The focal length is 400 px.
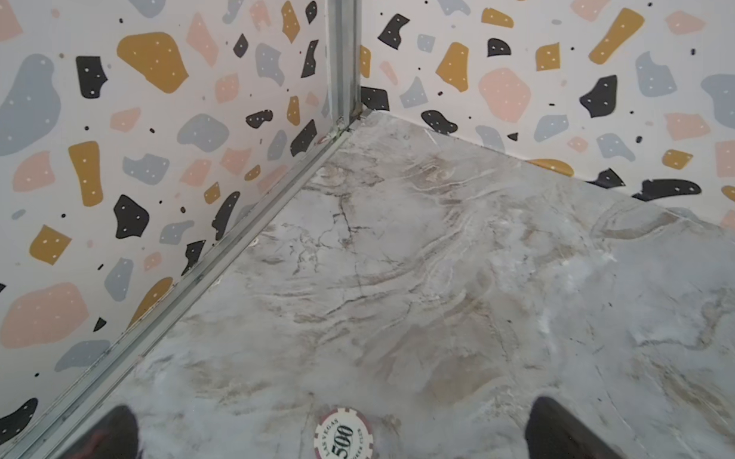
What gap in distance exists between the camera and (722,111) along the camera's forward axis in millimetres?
384

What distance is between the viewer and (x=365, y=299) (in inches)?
13.92

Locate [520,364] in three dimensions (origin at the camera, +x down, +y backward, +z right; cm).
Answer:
(9.4, -32.3, 11.3)

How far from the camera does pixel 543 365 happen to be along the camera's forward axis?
32.4 centimetres

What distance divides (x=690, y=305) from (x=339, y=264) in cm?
29.4

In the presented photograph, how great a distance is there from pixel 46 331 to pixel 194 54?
9.62 inches

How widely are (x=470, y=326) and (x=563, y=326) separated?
74 millimetres

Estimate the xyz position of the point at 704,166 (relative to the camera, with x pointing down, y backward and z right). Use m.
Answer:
(-0.059, -0.419, 0.324)

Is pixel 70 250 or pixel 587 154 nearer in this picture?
pixel 70 250

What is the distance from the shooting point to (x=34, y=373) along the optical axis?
307 millimetres

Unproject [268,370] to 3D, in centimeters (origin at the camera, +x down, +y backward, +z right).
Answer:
(10.0, -31.1, -7.7)

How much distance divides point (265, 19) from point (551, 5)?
10.93 inches

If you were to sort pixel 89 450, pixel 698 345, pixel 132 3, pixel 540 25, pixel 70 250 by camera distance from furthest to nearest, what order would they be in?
pixel 540 25, pixel 698 345, pixel 70 250, pixel 132 3, pixel 89 450

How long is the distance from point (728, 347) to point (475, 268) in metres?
0.188

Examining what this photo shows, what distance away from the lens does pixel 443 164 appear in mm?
467

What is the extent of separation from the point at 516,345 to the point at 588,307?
0.075 m

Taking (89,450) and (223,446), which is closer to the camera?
(89,450)

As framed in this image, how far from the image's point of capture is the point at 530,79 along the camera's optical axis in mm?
441

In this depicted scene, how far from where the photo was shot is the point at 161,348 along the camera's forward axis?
31.8 centimetres

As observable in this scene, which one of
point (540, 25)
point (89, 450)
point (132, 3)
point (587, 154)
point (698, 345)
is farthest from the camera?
point (587, 154)

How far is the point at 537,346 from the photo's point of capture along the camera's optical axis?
1.093ft

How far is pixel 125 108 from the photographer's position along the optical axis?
0.295 metres

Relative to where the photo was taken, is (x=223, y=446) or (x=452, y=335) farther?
(x=452, y=335)
